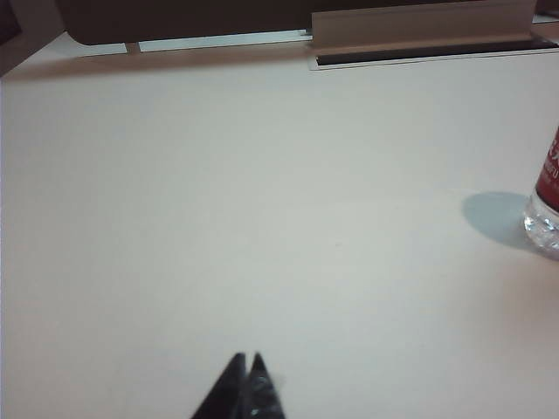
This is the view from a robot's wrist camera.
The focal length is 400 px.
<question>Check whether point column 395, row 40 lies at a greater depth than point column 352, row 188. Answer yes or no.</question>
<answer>Yes</answer>
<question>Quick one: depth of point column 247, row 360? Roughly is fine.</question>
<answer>228 millimeters</answer>
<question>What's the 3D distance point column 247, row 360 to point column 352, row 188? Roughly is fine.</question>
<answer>181 millimeters</answer>
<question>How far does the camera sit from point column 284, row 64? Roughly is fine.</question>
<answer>627 millimeters</answer>
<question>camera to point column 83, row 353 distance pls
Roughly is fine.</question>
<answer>237 millimeters</answer>
